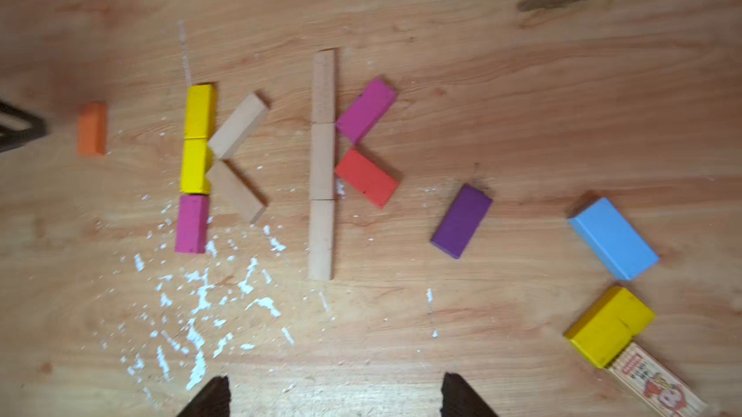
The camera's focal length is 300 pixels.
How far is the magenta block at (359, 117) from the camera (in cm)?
29.1
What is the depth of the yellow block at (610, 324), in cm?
23.5
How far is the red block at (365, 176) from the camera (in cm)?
29.5
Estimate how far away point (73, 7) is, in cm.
42.6
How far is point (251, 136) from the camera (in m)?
0.346
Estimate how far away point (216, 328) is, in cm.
33.0
